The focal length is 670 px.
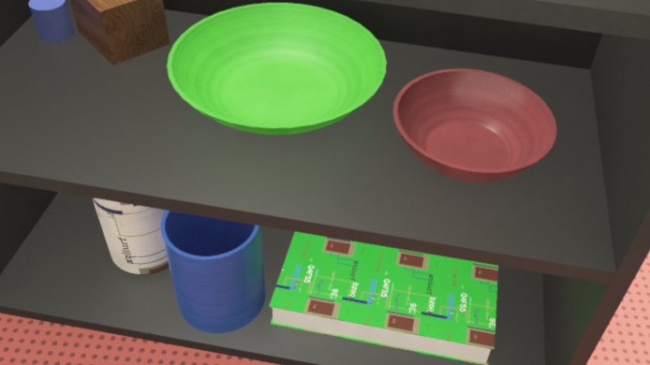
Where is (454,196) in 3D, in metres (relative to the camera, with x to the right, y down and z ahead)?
(0.087, 0.009, 0.443)

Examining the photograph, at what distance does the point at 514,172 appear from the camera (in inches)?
16.46

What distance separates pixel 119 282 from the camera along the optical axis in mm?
600

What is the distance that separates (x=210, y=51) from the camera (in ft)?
1.723

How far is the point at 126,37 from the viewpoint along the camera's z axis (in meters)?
0.533

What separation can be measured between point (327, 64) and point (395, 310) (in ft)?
0.683

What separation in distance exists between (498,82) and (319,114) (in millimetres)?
133

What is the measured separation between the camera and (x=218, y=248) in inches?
23.53

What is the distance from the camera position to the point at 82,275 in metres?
0.605

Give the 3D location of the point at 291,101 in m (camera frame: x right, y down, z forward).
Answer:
(-0.025, -0.061, 0.505)

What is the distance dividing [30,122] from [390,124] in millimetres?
257

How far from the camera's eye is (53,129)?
1.585 ft

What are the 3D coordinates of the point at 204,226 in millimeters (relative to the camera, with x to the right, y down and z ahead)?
(-101, 37, 573)

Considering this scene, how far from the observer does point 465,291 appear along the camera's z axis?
0.564 metres

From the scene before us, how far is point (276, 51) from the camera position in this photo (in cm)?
54.5
